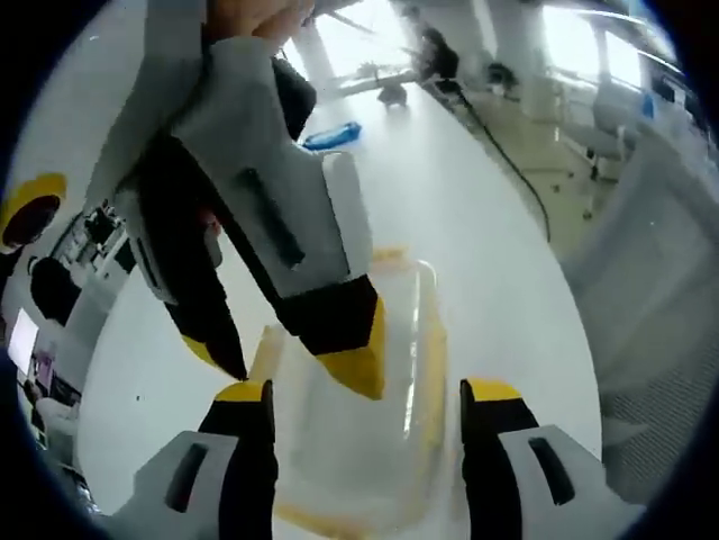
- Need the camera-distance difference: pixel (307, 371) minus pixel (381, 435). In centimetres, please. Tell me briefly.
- By about 5.1cm.
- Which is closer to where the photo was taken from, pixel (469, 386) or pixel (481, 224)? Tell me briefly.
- Pixel (469, 386), it seems.
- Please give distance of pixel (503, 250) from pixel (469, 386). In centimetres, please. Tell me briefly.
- Around 18.6cm, point to point.
